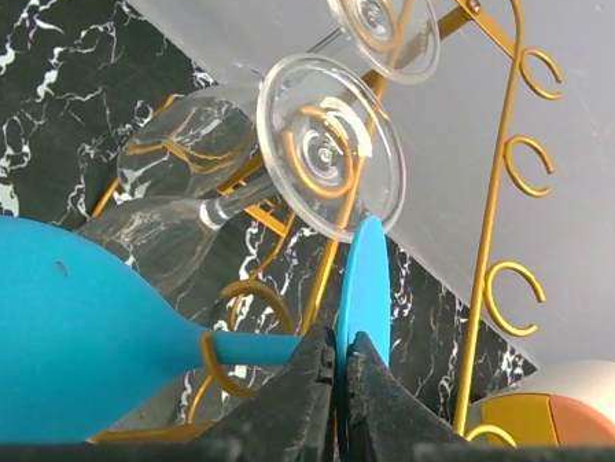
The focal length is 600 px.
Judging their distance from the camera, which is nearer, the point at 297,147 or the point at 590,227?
the point at 297,147

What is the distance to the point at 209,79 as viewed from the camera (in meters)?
0.629

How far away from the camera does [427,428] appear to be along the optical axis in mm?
82

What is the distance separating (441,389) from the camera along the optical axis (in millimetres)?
749

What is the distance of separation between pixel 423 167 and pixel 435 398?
0.966 feet

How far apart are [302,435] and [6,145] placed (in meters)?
0.469

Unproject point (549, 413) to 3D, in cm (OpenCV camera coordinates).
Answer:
(24.8, 18.5, 57.8)

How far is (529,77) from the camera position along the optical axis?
533mm

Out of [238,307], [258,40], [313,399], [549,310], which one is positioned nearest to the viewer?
[313,399]

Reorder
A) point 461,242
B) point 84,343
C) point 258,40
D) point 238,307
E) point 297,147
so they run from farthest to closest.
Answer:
1. point 461,242
2. point 258,40
3. point 238,307
4. point 297,147
5. point 84,343

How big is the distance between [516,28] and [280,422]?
49.9 cm

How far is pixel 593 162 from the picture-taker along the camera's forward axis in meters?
0.592

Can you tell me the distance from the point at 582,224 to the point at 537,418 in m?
0.228

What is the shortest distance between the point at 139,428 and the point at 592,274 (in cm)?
55.9

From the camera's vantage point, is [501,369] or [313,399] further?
[501,369]

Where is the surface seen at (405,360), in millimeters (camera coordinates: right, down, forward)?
(122, 160, 718)

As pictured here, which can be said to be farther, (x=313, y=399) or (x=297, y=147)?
(x=297, y=147)

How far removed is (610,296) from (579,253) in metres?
0.095

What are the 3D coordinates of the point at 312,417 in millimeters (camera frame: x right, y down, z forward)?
(1, 28, 88)

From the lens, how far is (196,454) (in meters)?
0.036

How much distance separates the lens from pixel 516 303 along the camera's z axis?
808 millimetres

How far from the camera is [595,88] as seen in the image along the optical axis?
20.85 inches

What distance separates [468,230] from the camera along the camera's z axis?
2.371 feet
